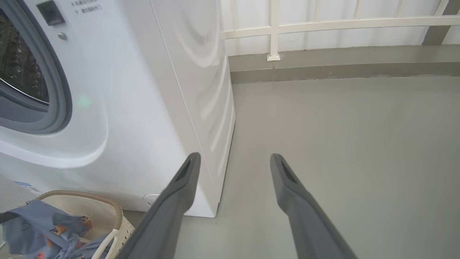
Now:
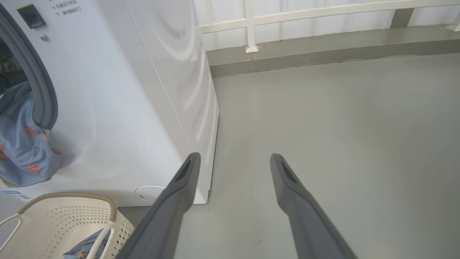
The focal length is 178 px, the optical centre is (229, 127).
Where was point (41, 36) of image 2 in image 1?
[59, 34]
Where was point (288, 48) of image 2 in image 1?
[312, 59]
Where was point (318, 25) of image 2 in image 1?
[345, 37]
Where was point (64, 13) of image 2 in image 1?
[83, 11]
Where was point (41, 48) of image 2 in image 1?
[59, 46]
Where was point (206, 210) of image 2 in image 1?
[214, 224]
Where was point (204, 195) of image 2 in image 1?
[212, 207]
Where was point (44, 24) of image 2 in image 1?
[62, 22]
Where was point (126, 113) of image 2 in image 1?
[141, 120]
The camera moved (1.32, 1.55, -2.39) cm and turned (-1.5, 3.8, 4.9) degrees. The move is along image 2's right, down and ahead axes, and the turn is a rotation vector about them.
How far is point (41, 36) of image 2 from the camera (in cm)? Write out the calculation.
Same point in image 1: (59, 34)
Lens distortion: too large to triangulate
Estimated depth ≈ 18.7 cm
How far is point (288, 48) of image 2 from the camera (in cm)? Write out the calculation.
Same point in image 1: (312, 59)
Lens distortion: small
With the camera's turn undone = (312, 59) rotated by (1.5, -3.8, -4.9) degrees = (293, 49)
Disparity in x = 293 - 288 = 5 px, too small to triangulate
Estimated depth ≈ 91.2 cm
